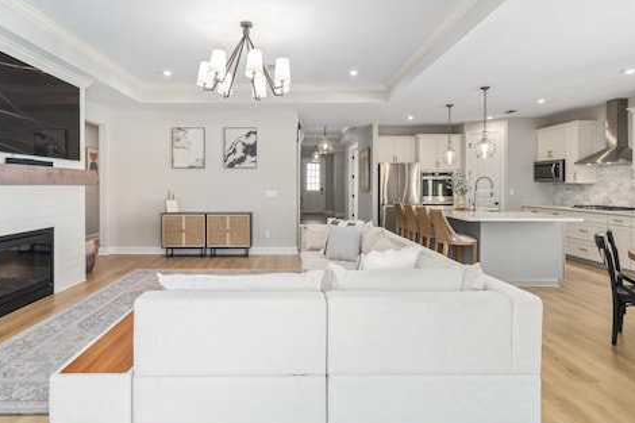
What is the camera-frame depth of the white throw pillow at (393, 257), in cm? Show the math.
Edges: (359, 260), (418, 256)
True size across the line of sight ≈ 38.2 cm
Size in the image = √((418 − 359)² + (260 − 256)²) = 59 px
Focal length ≈ 390 px
Distance from the camera = focal length × true size ÷ size in the image = 390 × 38.2 ÷ 59 = 252.5 cm
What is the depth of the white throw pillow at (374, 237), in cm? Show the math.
Edges: (372, 223), (364, 253)
True size across the line of sight ≈ 32.4 cm
Size in the image = √((372 − 364)² + (253 − 223)²) = 31 px
Distance from the camera = focal length × true size ÷ size in the image = 390 × 32.4 ÷ 31 = 407.6 cm
